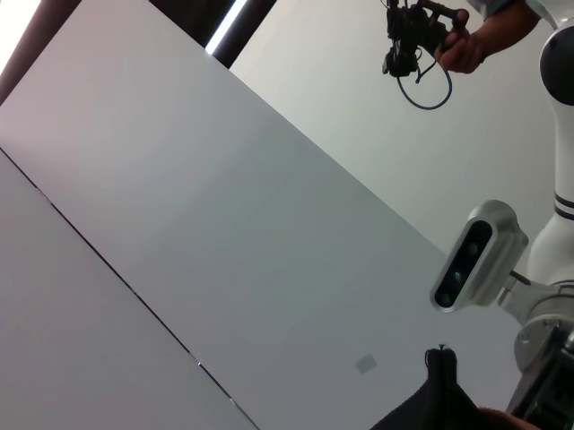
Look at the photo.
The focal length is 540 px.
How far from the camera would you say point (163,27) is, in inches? 42.9 inches
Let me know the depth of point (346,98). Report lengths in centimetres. 206.9 centimetres
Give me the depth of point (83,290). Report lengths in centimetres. 96.1 centimetres
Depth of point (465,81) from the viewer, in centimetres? 194.5 centimetres
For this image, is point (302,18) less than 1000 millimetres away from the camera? No
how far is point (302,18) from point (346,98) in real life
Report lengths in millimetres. 385 millimetres
